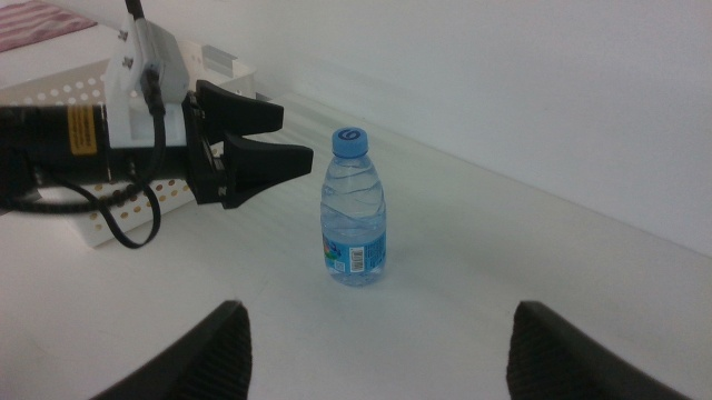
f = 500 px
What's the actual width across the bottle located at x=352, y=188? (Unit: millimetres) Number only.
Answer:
60
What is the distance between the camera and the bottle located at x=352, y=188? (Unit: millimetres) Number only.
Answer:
438
